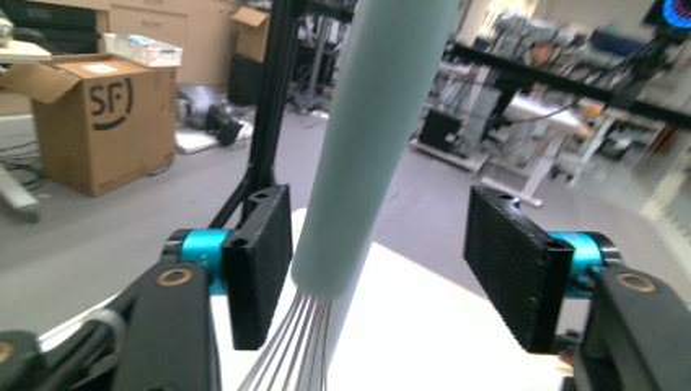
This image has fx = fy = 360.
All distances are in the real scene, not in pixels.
**Question:** The spot at pixel (96, 209) and the spot at pixel (220, 77): distance?
**Answer:** Approximately 192 cm

**Question:** Check: the spot at pixel (613, 178) nearer than 900 cm to camera? (yes/no)
**Answer:** Yes

**Question:** At which pixel can you see the whisk handle, and how far away, in centimetres? It may not be in the frame, in which case answer 'can't see it'.
**Answer:** (370, 147), 12 cm

